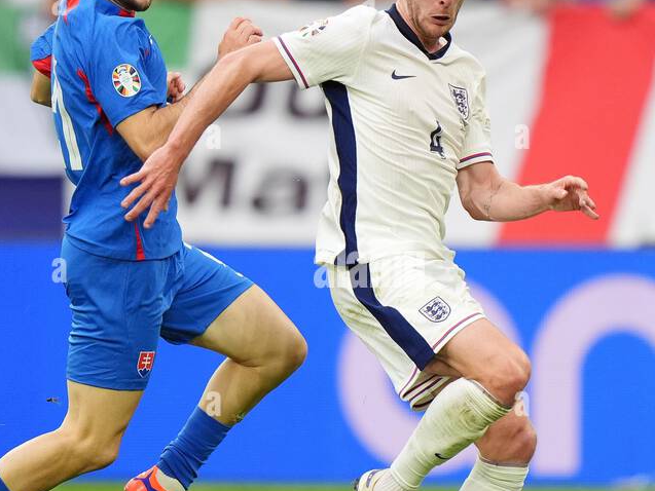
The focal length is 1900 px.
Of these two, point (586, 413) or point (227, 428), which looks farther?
point (586, 413)

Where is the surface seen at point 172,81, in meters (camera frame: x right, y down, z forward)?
(-0.57, -0.60, 6.98)

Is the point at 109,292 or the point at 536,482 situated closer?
the point at 109,292

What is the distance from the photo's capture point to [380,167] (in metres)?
6.85

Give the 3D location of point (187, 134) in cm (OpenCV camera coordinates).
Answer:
(-48, -38, 652)

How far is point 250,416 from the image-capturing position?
41.2 feet

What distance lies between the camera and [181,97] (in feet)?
22.9

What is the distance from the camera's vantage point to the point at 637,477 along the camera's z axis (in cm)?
1219

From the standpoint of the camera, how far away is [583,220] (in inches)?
575

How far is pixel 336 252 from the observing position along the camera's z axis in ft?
22.5

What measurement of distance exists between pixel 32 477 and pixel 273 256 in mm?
6067

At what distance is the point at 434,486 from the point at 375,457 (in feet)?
2.17

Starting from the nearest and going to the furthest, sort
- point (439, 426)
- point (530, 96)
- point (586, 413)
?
point (439, 426) < point (586, 413) < point (530, 96)

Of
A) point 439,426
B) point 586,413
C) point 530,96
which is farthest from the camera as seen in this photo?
point 530,96

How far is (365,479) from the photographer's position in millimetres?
6865

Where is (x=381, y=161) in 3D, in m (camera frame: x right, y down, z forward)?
(0.20, -0.30, 6.85)

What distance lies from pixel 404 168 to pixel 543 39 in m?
8.15

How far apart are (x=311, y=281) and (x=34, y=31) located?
11.7 feet

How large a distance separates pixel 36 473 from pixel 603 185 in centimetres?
841

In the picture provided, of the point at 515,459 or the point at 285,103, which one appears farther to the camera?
the point at 285,103

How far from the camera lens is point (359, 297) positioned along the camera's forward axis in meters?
6.83

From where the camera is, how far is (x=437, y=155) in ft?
22.7

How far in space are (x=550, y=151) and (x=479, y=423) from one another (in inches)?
320
